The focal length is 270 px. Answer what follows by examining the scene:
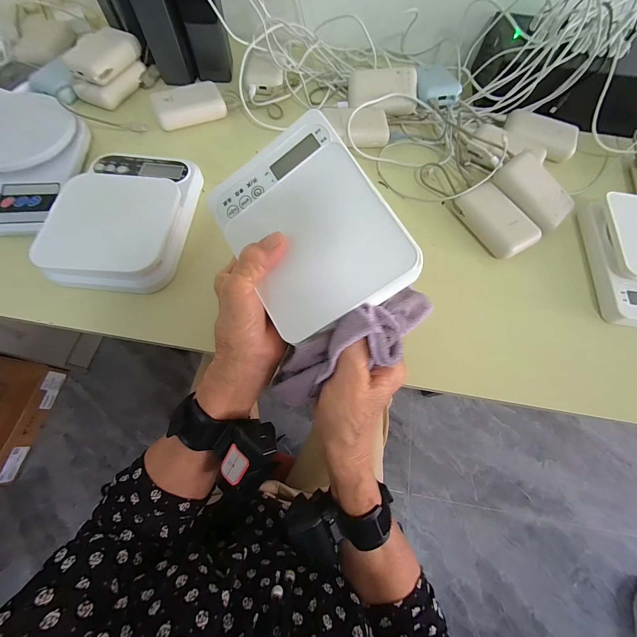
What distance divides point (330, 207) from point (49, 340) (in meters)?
1.020

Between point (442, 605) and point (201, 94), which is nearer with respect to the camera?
point (201, 94)

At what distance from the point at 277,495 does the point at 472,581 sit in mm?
820

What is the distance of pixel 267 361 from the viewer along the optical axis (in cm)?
23.6

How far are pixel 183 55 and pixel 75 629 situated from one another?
656 millimetres

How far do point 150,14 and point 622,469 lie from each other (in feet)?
5.476

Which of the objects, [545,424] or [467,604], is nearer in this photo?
[467,604]

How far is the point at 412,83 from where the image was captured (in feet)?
1.353

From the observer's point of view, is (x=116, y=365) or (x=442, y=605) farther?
(x=116, y=365)

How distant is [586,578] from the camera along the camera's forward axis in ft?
2.685

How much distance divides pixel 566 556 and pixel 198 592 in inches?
46.81

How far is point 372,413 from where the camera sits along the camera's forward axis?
213mm

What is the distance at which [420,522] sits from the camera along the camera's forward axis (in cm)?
86.0

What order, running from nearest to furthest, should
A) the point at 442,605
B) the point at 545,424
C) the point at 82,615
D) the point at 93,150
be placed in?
the point at 82,615
the point at 93,150
the point at 442,605
the point at 545,424

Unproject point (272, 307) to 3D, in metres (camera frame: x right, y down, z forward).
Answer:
(-0.038, -0.009, 0.225)

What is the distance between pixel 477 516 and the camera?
87.0 cm

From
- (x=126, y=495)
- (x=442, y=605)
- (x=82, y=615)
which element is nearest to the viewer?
(x=82, y=615)

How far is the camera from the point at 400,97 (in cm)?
41.1

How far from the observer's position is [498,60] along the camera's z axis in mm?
402

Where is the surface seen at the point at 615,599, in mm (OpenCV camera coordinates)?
(875, 828, 802)

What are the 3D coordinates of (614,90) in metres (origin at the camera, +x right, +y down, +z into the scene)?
(0.534, -0.412, 0.492)

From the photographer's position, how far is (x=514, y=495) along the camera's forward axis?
2.950 feet

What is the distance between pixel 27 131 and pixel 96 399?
934mm
